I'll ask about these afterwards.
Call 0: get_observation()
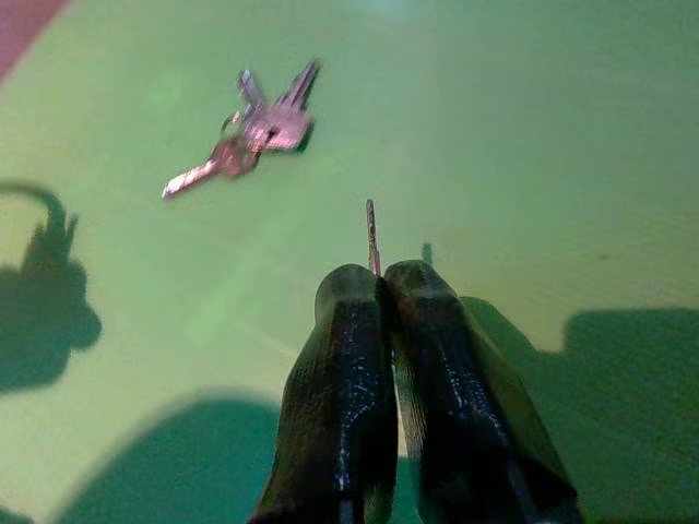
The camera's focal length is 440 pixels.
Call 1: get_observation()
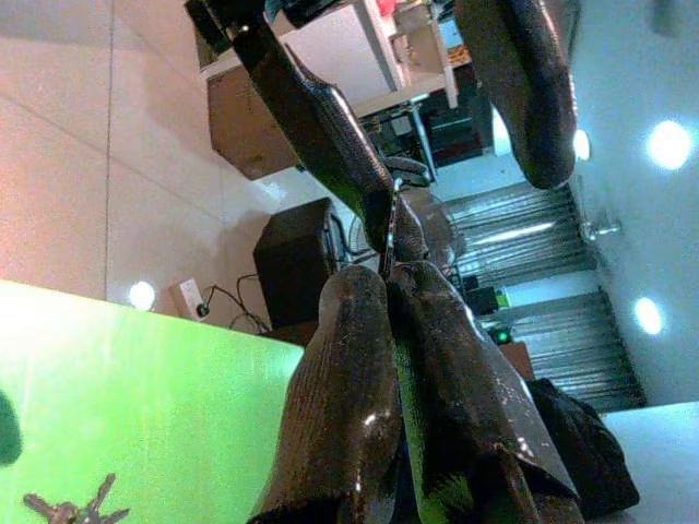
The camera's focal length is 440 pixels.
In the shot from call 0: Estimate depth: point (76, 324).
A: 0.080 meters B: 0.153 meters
B
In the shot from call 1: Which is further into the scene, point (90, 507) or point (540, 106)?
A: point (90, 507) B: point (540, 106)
A
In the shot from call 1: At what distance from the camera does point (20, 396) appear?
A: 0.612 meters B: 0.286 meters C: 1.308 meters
B
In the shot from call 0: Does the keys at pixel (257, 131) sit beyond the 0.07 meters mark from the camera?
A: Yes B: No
A
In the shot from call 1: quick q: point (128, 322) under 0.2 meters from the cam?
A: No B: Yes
A
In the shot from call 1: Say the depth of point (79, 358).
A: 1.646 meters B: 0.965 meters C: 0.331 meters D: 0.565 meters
C
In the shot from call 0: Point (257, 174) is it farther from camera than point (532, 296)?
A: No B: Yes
B
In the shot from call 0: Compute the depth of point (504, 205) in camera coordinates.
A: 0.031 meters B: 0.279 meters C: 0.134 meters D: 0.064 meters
C
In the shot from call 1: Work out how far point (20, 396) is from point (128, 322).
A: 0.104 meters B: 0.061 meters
A
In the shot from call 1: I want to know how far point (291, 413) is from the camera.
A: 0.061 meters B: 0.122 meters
A
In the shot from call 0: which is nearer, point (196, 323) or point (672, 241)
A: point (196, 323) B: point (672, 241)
B
